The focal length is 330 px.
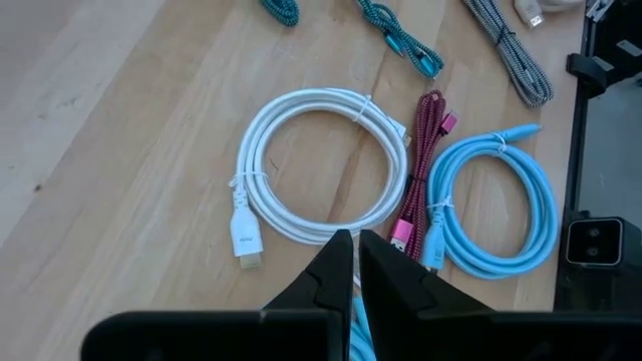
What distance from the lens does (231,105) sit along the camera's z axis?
10.10 inches

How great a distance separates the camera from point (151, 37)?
251mm

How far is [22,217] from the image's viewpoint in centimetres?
20.3

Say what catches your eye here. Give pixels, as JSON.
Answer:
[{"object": "maroon cable", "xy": [423, 165]}, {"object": "white cable coil", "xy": [316, 165]}, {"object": "blue cable coil", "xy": [497, 205]}]

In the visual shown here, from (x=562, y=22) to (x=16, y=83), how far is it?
1.806ft

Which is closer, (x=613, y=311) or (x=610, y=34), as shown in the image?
(x=613, y=311)

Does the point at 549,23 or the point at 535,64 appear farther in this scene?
the point at 549,23

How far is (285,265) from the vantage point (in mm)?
241

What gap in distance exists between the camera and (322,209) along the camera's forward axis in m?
0.26

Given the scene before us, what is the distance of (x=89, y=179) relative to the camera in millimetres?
218

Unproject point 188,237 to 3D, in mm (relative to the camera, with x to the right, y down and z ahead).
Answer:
(-95, 37, 227)

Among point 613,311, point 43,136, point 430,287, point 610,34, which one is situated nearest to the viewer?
point 430,287

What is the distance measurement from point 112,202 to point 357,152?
0.19 metres

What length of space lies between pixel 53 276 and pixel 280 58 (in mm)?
225

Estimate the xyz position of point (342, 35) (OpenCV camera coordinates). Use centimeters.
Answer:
(1.8, -13.8, 30.2)

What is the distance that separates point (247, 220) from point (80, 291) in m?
0.11

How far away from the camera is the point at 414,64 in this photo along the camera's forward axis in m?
0.31

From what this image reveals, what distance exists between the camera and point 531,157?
1.027ft
